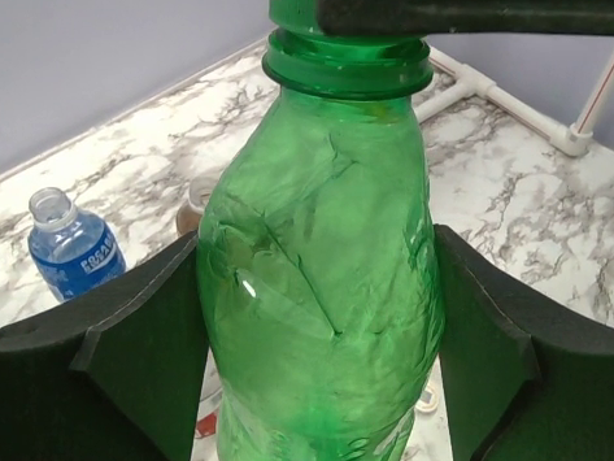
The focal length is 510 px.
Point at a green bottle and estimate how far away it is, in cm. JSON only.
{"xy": [316, 261], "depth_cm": 10.5}
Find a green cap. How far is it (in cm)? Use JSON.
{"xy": [310, 61], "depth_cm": 9.5}
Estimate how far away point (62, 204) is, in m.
0.403
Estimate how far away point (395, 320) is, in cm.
10.9
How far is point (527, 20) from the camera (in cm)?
7.9
